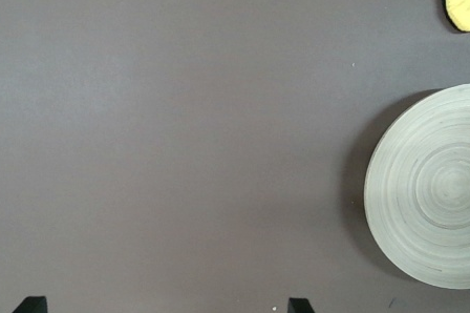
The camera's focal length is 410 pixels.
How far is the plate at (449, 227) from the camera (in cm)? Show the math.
Actual size ≈ 28.7 cm
Edge pixels: (444, 90), (444, 287)
Size in pixels = 287 - 90 = 197 px
Depth = focal length × actual size / size in pixels = 410 × 28.7 / 197 = 59.7 cm
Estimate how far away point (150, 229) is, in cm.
62.7
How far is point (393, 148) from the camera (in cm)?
57.8
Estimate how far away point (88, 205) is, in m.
0.623
